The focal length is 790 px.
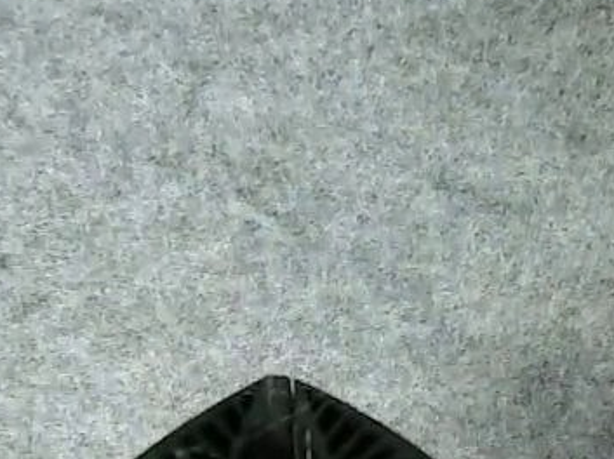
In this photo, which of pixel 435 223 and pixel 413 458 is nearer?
pixel 413 458

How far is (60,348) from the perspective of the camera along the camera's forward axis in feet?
0.712

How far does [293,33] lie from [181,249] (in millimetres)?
62

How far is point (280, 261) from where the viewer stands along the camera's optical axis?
20.9 centimetres

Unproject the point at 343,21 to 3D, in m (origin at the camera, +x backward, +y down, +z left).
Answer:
(-0.193, -0.050, -0.009)

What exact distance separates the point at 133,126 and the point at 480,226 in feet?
0.303

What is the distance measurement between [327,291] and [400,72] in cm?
6.0

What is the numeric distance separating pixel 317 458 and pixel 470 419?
4.84 inches

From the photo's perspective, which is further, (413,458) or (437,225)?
(437,225)

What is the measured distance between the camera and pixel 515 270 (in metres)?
0.208

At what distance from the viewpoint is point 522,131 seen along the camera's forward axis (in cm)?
19.9

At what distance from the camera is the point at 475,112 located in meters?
0.198

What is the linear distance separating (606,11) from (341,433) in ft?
0.427

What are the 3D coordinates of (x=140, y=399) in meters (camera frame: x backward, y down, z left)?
(-0.221, 0.048, 0.047)

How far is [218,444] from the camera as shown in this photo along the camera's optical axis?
11.3cm

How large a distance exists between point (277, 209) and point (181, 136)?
0.030 meters

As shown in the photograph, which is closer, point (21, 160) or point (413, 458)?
point (413, 458)

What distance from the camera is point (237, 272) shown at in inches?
8.25

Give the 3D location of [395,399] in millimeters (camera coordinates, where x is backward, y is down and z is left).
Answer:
(-219, 48, -25)

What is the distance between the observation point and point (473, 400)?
0.717 ft

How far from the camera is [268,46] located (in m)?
0.195
